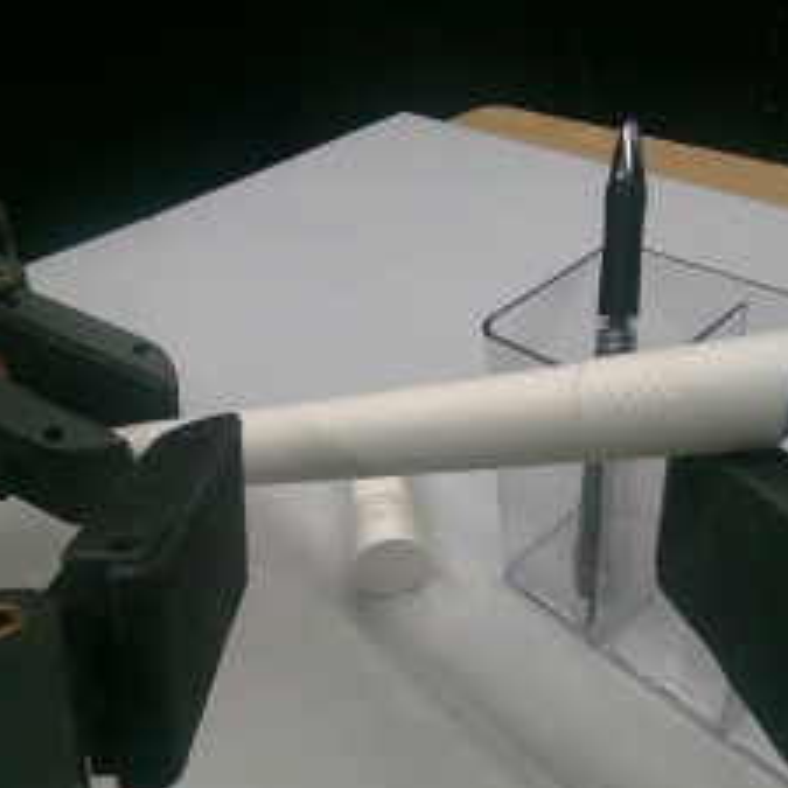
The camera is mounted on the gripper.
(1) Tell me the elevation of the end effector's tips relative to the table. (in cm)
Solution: 13.6 cm
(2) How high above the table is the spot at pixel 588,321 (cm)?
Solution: 8.4 cm
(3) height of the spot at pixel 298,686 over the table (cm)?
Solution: 0.0 cm
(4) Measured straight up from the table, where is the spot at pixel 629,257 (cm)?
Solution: 10.4 cm
